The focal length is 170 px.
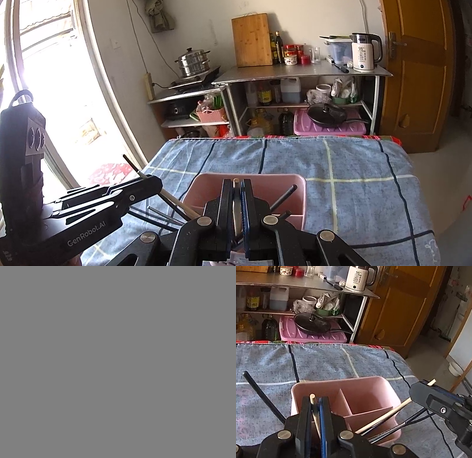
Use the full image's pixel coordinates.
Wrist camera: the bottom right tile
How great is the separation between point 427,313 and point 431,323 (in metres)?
1.646

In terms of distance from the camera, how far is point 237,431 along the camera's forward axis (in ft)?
0.766

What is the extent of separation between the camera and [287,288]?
4.058ft

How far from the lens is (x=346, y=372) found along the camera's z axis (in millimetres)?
470

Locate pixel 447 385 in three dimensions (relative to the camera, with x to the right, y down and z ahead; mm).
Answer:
(1297, 316, 2072)

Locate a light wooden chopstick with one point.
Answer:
(316, 424)

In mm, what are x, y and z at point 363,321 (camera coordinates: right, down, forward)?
(88, -357, 1501)

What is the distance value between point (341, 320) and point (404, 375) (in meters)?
1.158

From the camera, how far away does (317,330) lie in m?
1.257

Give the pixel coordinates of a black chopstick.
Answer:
(263, 396)

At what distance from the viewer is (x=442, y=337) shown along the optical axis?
137.94 inches

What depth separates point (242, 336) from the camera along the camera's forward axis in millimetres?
1174

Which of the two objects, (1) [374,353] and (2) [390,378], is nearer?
(2) [390,378]

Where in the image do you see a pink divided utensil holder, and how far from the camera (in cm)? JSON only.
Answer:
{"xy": [363, 393], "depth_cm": 27.0}

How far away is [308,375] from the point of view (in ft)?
1.350

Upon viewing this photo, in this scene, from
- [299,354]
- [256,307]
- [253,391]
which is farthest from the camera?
[256,307]

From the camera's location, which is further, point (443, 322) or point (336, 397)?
point (443, 322)

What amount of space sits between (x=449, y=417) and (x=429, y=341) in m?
3.346

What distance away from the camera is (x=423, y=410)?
0.570 feet

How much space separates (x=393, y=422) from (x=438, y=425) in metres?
0.258
